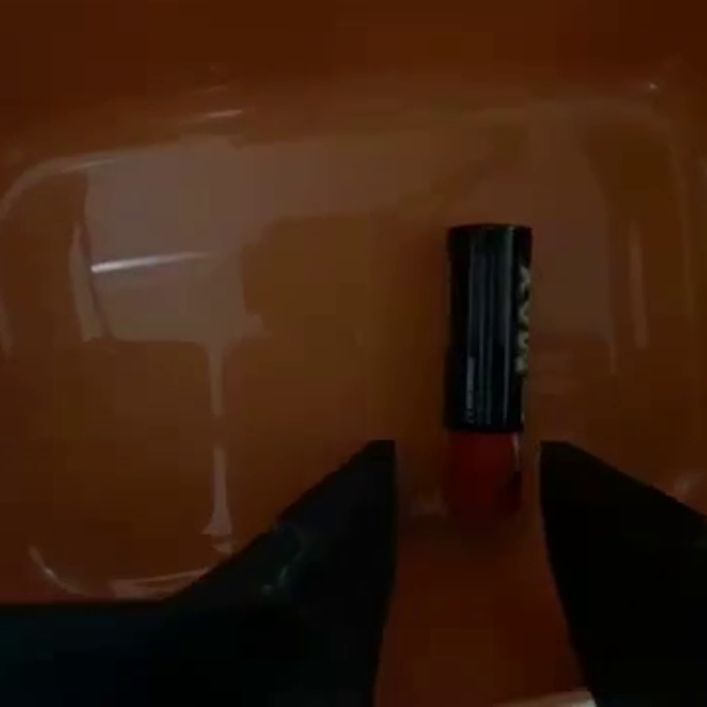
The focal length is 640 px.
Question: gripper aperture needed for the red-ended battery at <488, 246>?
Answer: 0.5 inches

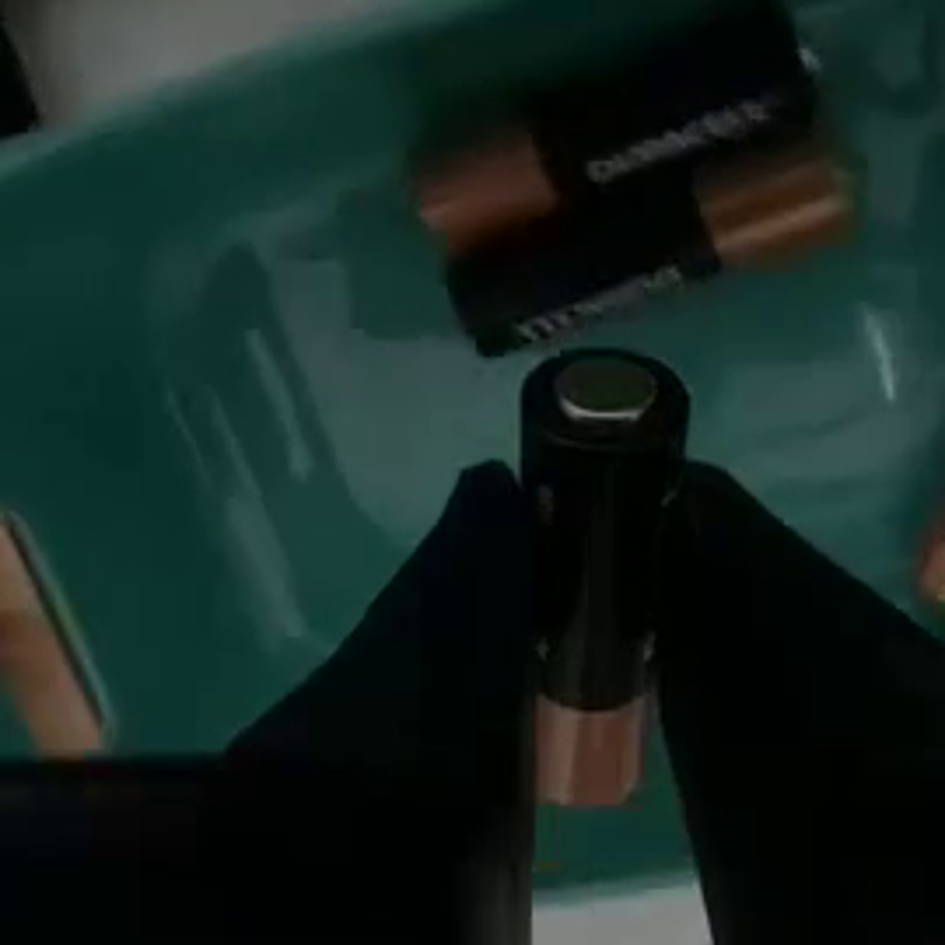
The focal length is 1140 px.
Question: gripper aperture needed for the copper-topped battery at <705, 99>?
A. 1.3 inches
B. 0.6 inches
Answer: B

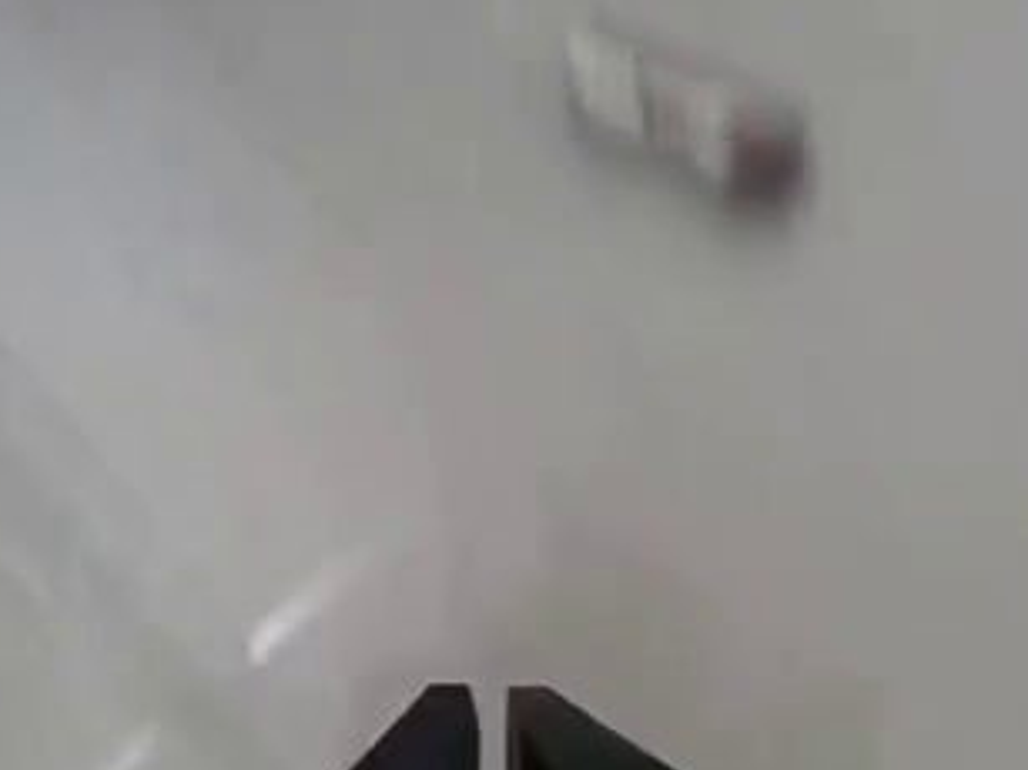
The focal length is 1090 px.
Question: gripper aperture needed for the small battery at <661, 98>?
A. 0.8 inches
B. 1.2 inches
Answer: A

